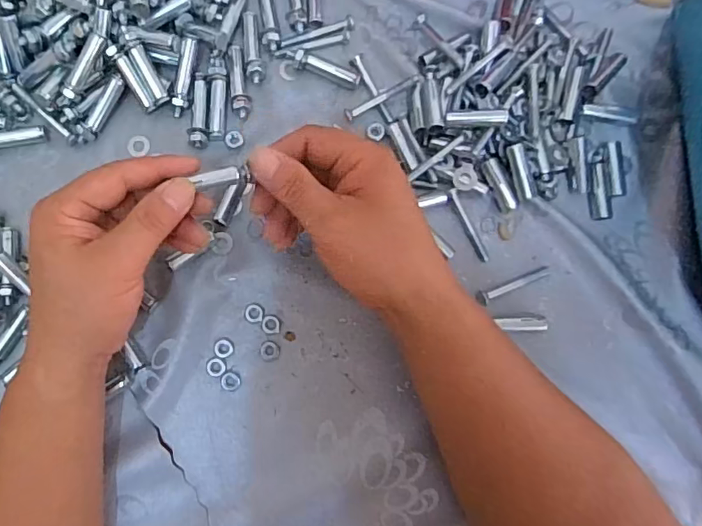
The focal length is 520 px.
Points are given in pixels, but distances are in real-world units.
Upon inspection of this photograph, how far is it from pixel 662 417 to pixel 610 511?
12.3 cm

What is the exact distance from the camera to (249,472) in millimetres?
343

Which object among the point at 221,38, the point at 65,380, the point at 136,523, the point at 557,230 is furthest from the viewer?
the point at 557,230

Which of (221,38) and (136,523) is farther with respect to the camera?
(221,38)

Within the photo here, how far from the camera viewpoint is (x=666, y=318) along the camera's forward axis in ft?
1.324

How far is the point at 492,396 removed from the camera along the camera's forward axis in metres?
0.309

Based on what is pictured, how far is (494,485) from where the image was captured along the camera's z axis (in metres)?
0.322

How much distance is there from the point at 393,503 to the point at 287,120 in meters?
0.285

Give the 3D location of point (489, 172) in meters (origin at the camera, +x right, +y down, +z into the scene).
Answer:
(0.092, -0.061, 0.397)

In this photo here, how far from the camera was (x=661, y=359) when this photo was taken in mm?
397

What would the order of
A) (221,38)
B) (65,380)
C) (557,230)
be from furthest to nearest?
(557,230) → (221,38) → (65,380)

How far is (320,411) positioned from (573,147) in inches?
10.14

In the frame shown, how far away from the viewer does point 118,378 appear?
332 millimetres

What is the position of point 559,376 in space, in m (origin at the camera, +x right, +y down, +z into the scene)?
(0.140, 0.081, 0.394)

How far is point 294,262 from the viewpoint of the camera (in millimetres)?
367

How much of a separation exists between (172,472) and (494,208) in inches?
11.68

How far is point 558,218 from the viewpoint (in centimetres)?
40.7

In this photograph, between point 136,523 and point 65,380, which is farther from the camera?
point 136,523

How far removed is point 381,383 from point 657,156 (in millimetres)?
259

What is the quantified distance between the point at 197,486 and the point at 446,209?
266 millimetres

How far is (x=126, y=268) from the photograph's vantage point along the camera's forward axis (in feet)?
0.844

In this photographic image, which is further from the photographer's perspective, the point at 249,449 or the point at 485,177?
the point at 485,177

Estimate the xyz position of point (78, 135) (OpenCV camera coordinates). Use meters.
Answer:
(-0.198, -0.093, 0.351)
